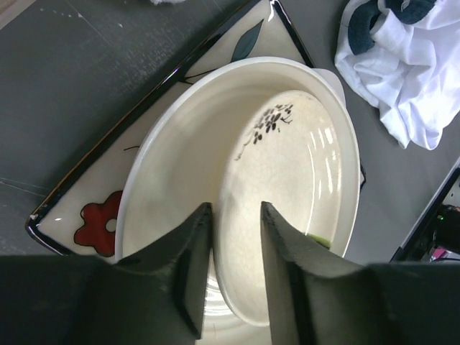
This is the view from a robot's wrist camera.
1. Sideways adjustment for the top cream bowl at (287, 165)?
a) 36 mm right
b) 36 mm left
a) 36 mm right
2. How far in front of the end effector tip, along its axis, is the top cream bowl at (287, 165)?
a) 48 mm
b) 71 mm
a) 48 mm
